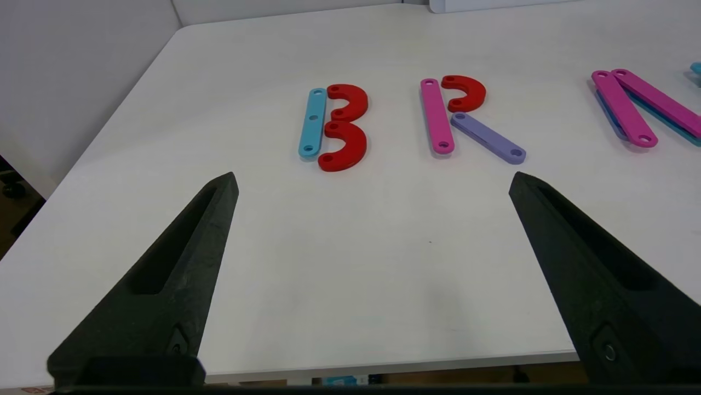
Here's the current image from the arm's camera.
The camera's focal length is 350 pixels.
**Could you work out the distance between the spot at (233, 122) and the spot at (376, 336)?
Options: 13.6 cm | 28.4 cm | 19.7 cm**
28.4 cm

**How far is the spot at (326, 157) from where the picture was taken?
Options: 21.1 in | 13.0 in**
13.0 in

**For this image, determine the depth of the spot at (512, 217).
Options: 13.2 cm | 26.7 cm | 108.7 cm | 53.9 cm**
26.7 cm

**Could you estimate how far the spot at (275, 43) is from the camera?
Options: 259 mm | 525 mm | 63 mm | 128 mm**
525 mm

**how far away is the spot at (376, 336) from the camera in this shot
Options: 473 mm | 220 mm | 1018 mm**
220 mm

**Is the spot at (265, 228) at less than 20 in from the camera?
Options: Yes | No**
Yes

